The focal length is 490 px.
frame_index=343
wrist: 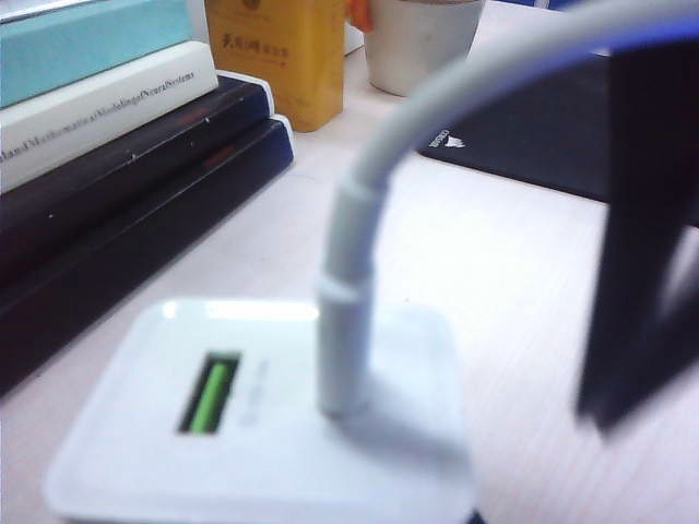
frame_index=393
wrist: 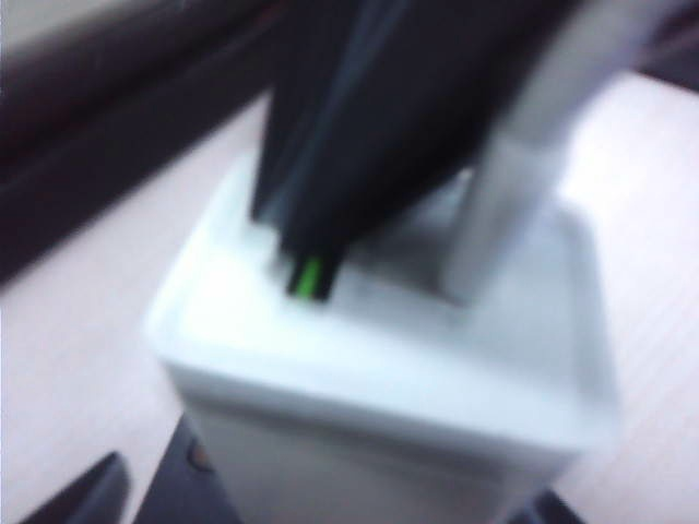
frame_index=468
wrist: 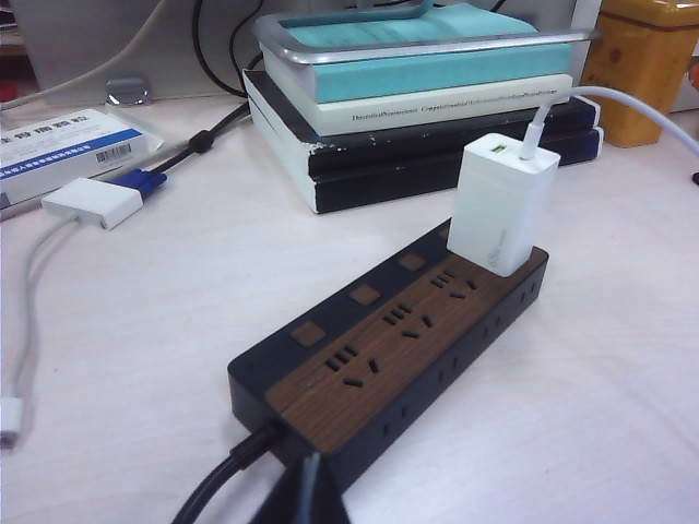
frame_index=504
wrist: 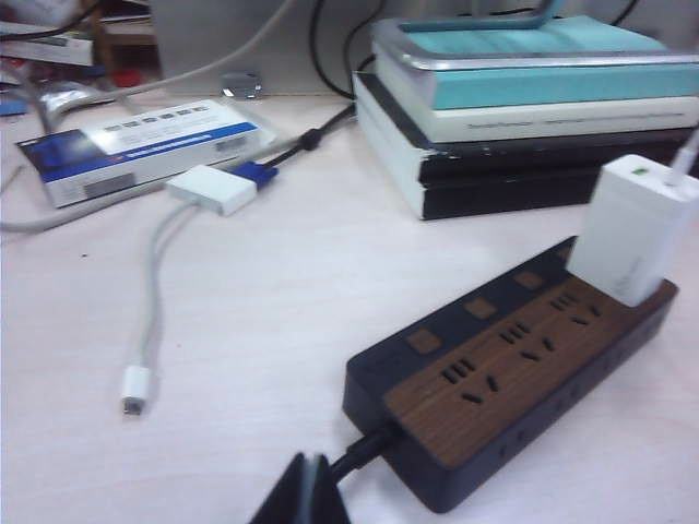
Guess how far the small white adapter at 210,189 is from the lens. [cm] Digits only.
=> 38.8
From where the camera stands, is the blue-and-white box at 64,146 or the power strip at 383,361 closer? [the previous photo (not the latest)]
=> power strip
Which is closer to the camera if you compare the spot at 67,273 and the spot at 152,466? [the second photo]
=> spot at 152,466
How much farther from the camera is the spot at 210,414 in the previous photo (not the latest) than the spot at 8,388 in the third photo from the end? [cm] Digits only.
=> 10.2
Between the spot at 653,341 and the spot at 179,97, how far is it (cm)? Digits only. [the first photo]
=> 24.1
